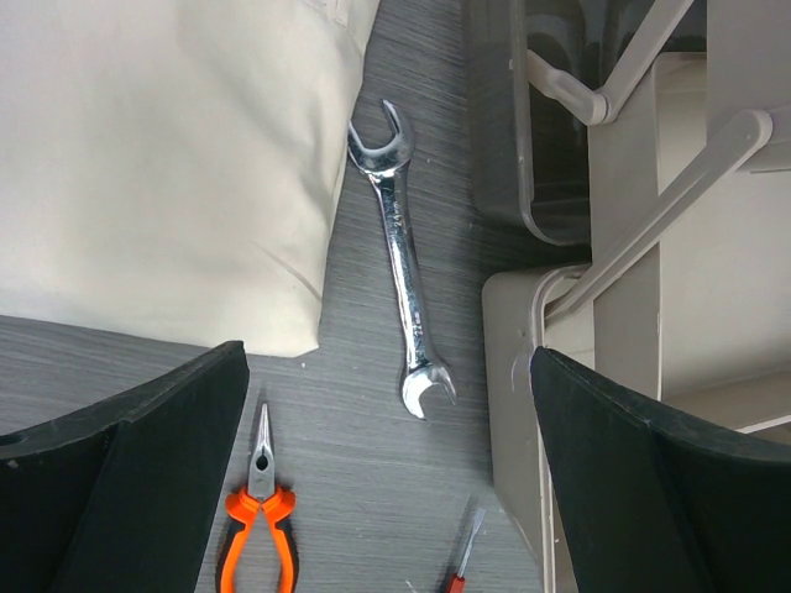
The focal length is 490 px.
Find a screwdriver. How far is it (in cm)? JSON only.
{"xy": [473, 530], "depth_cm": 39.4}
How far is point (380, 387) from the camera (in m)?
0.356
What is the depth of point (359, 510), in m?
0.367
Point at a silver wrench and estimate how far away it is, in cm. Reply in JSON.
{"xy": [386, 163], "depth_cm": 32.7}
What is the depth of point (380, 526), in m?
0.374
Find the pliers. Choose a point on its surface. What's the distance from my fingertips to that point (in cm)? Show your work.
Where the fingertips would meet: at (388, 354), depth ≈ 14.9 cm
Pliers: at (265, 494), depth ≈ 33.0 cm
Ahead = object depth - fingertip depth = 33.0 - 14.9 = 18.1 cm
Right of the fingertips ≈ -8.7 cm
Down from the fingertips ≈ 11.7 cm
Distance = sqrt(ahead^2 + right^2 + down^2) = sqrt(18.1^2 + (-8.7)^2 + 11.7^2) = 23.2 cm
